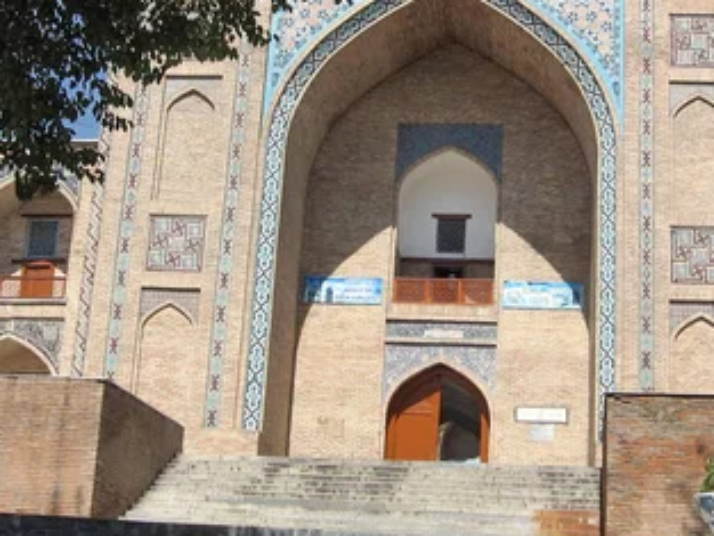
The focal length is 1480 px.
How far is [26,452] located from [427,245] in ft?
31.2

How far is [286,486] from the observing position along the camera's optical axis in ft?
49.8

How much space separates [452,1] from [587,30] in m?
1.88

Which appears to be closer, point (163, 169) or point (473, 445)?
point (163, 169)

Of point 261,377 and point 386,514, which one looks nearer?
point 386,514

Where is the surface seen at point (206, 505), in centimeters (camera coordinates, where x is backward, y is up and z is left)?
(-1437, -226, 143)

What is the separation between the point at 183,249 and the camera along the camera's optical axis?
18.5 meters

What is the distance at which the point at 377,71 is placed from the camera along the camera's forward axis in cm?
2024

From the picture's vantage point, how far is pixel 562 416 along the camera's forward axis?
18.8 m

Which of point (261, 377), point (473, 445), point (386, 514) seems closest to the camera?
point (386, 514)

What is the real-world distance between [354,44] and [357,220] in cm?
247

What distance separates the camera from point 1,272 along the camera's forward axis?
72.1 ft

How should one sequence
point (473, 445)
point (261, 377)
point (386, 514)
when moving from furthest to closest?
point (473, 445)
point (261, 377)
point (386, 514)

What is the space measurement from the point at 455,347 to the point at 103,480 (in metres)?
7.52

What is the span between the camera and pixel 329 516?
13.9 metres

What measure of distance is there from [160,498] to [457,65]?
8.49m

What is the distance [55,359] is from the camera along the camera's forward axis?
19958mm

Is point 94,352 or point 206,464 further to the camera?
point 94,352

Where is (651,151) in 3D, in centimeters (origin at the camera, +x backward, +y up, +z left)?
(-1806, 144, -364)

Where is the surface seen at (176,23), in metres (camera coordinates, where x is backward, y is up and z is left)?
(-8.55, 1.41, 1.04)

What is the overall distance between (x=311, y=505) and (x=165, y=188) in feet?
19.1

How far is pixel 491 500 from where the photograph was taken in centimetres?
1452

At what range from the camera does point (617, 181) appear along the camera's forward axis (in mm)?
18047
